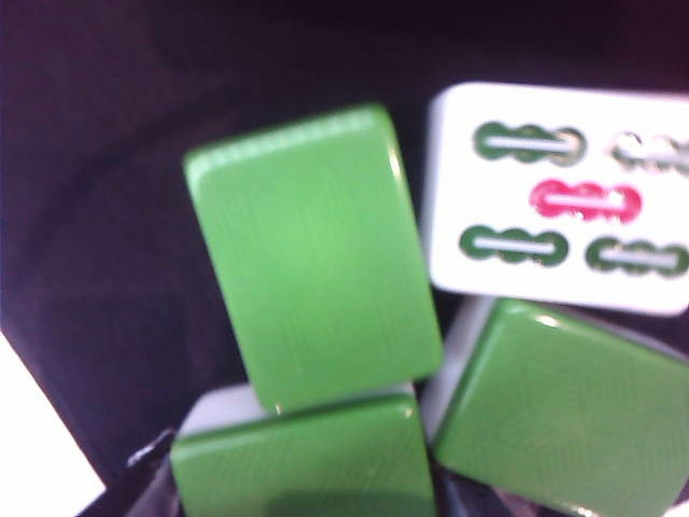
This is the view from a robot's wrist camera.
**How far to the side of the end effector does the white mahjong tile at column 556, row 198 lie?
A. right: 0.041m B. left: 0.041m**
A.

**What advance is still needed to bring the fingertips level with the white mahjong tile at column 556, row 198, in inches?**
0.3in

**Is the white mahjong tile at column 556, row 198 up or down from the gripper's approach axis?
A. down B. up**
B.

